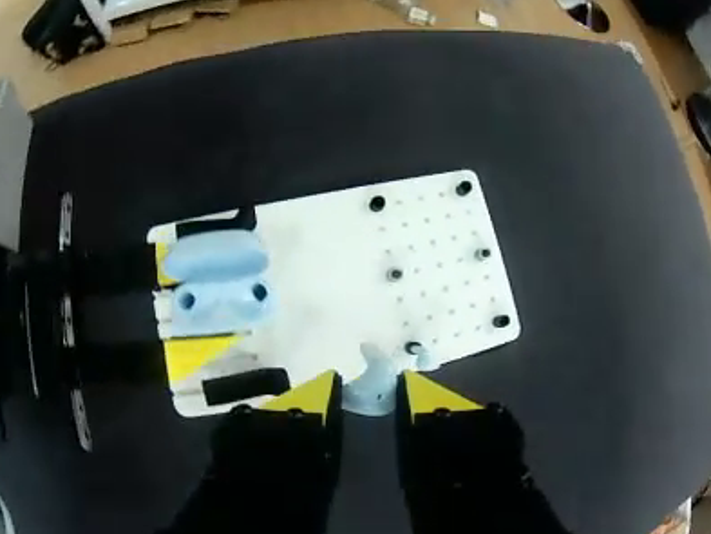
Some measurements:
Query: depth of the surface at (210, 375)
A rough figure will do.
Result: 280mm
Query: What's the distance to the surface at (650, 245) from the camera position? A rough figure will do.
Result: 349mm
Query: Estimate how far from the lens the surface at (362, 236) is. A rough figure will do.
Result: 312mm
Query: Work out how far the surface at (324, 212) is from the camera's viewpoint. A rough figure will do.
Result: 313mm
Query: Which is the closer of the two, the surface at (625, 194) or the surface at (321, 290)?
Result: The surface at (321, 290)
